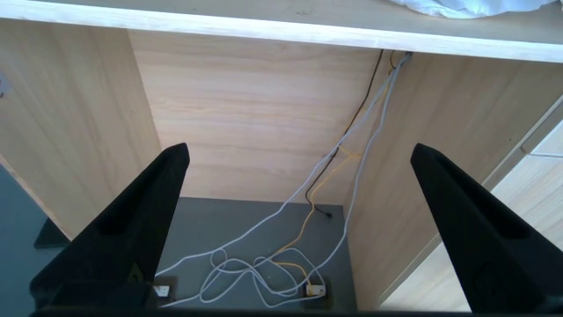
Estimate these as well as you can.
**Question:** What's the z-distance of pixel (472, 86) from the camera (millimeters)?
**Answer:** 533 millimeters

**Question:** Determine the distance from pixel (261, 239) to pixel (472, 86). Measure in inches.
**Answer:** 35 inches

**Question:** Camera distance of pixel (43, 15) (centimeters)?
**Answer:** 26 centimeters

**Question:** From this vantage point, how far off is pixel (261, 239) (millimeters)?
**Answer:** 1168 millimeters

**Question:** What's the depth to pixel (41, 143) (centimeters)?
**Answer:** 52 centimeters

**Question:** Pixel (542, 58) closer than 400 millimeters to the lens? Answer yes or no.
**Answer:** yes

